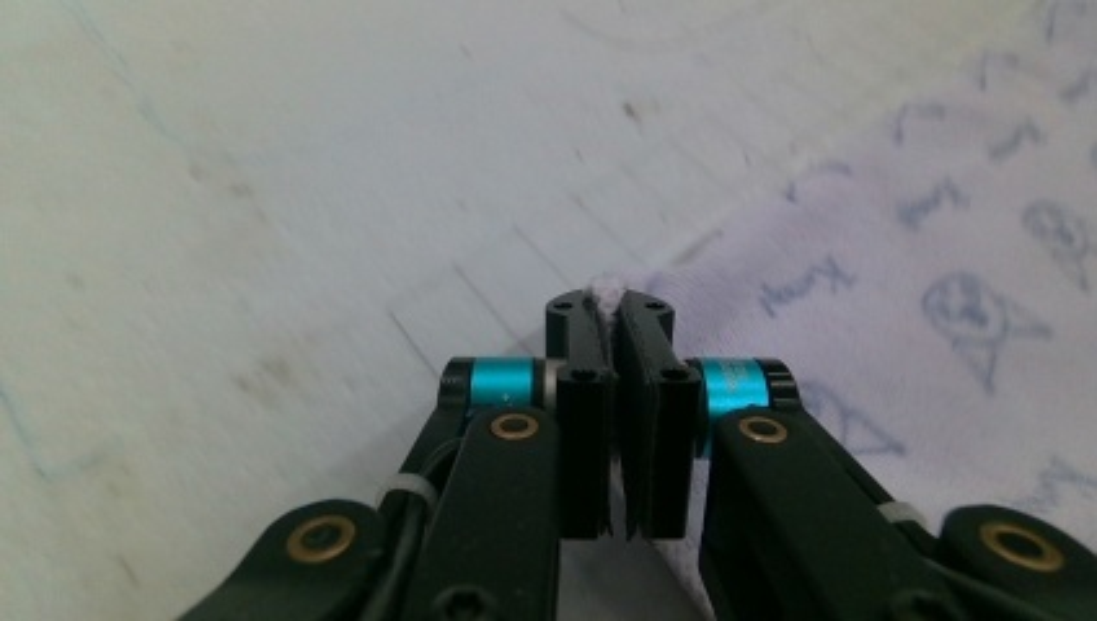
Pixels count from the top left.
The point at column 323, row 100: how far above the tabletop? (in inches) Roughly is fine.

About 0 inches

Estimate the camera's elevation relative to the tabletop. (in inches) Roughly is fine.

About 4 inches

